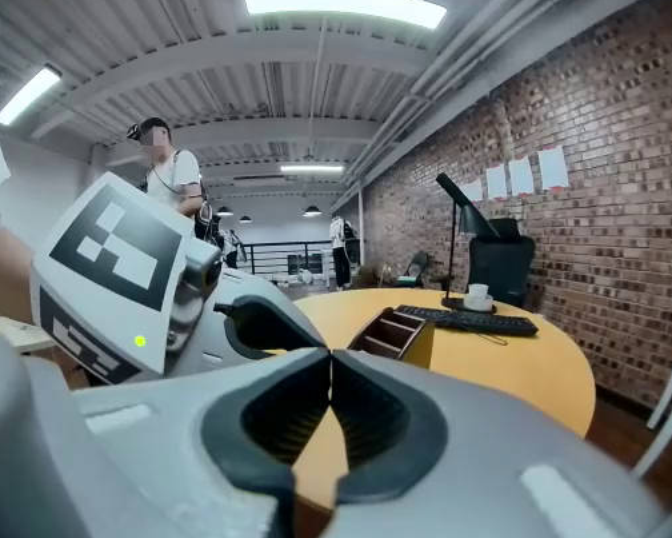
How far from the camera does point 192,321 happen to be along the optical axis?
0.10m

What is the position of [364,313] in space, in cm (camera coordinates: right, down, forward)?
(10.7, 16.6, 74.5)

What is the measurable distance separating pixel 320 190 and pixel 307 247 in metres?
1.53

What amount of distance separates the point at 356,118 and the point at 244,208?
353.0 cm

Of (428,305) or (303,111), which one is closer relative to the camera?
(428,305)

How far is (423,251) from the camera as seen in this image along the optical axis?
9.161ft

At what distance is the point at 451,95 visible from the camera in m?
1.65

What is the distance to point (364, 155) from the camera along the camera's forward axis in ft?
11.38

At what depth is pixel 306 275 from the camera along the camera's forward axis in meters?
4.65

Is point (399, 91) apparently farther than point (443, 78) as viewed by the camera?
Yes

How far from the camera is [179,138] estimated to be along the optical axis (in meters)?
2.35

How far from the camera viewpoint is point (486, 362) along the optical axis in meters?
0.37

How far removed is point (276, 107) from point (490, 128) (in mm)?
2752

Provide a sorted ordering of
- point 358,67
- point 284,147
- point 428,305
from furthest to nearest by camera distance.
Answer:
point 284,147
point 358,67
point 428,305

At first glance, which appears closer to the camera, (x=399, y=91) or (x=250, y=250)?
(x=399, y=91)

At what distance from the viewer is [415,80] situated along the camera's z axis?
5.886 ft

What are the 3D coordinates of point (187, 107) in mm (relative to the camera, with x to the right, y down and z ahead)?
(-2128, -2250, 1917)

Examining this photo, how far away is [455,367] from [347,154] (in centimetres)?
466.8

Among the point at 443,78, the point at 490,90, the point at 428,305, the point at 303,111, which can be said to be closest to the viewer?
the point at 428,305

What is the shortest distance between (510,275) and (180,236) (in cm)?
168.4

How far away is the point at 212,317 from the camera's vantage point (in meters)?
0.12

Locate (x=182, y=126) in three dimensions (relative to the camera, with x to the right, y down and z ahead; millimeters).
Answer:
(-2549, -2296, 2317)

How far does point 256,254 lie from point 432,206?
3966 mm
